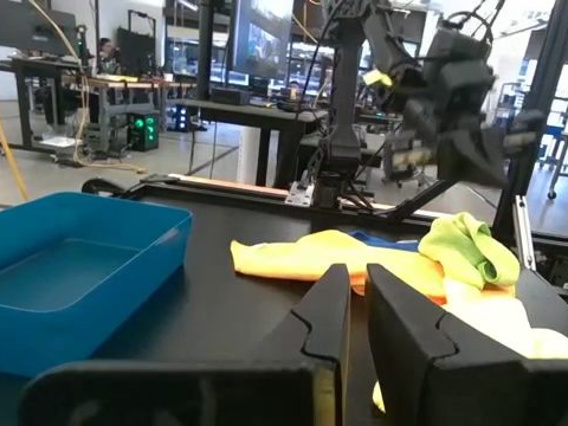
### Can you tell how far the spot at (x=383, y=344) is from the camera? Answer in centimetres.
8.3

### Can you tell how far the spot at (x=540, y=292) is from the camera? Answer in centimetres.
52.4

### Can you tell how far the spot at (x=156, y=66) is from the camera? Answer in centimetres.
481.8

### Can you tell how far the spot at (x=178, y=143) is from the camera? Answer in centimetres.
522.6

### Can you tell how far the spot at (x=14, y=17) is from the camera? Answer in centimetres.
375.9

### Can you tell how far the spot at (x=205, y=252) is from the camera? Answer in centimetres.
56.1

